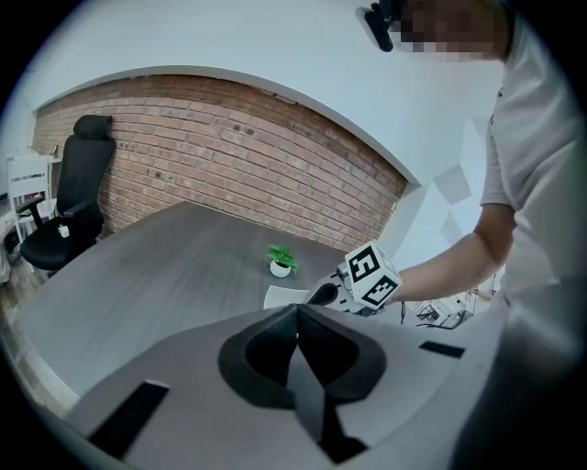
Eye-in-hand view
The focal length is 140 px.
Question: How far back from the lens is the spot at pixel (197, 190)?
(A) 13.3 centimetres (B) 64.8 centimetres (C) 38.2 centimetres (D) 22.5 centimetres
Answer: B

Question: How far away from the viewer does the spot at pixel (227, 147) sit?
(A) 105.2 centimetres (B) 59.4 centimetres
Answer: B

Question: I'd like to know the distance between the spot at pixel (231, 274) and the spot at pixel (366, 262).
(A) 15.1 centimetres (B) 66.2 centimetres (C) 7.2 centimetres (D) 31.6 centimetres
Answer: D

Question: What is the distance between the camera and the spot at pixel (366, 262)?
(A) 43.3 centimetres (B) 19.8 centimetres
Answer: B

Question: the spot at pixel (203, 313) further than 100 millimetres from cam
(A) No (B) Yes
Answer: B

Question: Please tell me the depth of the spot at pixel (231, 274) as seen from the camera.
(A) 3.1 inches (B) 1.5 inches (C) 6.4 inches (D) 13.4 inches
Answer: D

